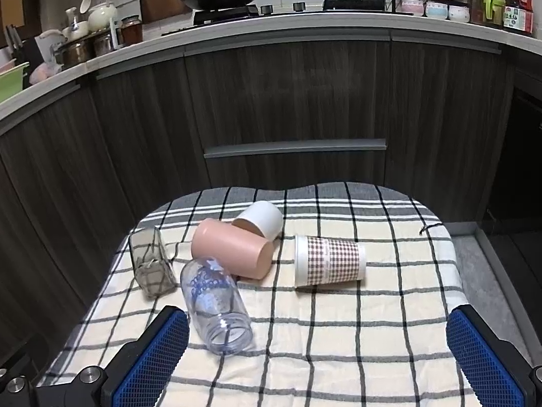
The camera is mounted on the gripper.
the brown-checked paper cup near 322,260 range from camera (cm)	39.8
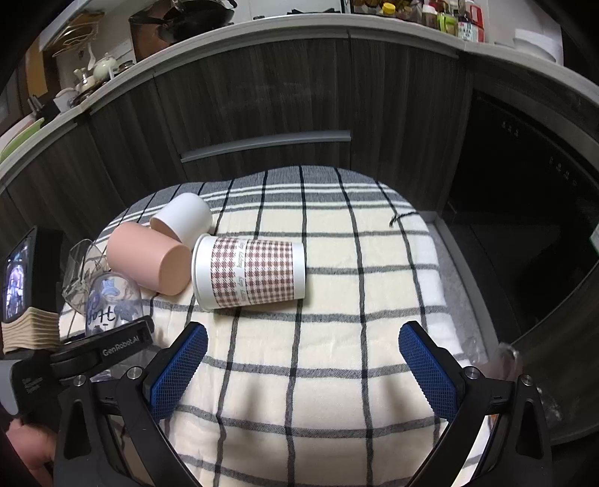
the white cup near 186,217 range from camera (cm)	24.4
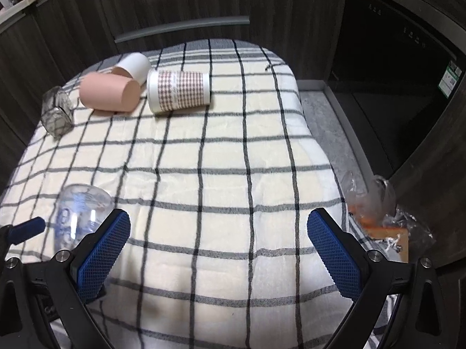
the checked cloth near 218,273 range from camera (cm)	19.5
